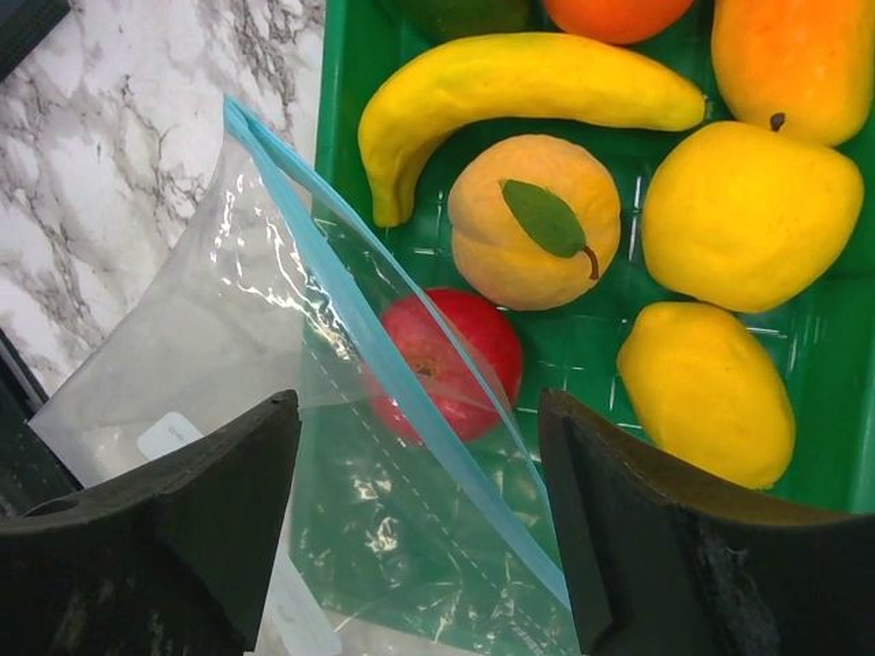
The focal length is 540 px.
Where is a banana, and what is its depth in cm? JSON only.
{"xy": [527, 74], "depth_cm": 21.8}
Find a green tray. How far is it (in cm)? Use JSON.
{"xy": [818, 340], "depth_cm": 23.0}
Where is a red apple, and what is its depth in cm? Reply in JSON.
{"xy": [484, 328], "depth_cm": 23.4}
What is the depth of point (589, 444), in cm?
10.1
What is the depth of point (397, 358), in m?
0.167
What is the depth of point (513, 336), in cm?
24.4
